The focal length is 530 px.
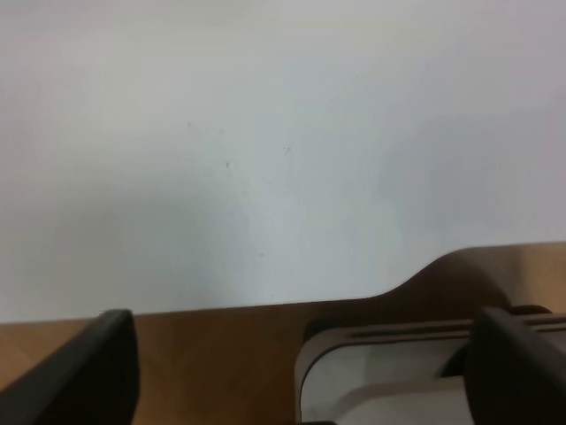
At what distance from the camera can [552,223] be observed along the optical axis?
1.053ft

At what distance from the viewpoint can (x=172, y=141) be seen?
319mm

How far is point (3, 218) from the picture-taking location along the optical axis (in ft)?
1.019

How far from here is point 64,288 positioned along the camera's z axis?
12.09 inches

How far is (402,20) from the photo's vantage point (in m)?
0.334

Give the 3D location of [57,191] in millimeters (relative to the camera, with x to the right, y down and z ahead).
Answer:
(-133, -14, 313)

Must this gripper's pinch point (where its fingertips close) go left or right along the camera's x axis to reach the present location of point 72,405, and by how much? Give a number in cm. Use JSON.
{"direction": "left", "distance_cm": 4.0}

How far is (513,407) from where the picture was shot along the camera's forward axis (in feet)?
0.333

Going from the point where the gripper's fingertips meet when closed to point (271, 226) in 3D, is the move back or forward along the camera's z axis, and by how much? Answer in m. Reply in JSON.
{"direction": "forward", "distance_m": 0.191}

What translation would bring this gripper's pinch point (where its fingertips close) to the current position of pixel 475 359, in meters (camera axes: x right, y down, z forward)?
(0.037, 0.001, -0.006)

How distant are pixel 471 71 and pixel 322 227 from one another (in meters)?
0.133

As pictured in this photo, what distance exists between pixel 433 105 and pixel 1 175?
10.16 inches

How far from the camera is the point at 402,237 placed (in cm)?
31.7

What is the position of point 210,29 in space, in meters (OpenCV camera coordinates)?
(-0.047, -0.113, 0.329)

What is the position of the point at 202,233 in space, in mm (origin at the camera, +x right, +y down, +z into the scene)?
(-50, 10, 313)

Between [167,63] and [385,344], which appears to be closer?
[167,63]

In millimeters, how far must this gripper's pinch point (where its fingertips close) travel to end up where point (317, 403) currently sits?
585

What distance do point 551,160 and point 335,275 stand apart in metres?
0.148

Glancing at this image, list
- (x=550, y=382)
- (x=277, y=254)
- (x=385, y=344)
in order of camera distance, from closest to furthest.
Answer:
(x=550, y=382), (x=277, y=254), (x=385, y=344)

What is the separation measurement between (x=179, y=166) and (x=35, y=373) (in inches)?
9.14

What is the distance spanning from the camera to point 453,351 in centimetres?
68.7

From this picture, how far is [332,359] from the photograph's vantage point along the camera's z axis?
0.683 m

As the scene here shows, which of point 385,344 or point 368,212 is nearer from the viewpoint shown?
point 368,212

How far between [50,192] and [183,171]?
77mm

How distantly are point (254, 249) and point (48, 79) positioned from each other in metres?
0.158

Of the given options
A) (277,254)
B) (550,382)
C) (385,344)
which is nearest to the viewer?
(550,382)

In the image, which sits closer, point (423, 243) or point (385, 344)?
point (423, 243)
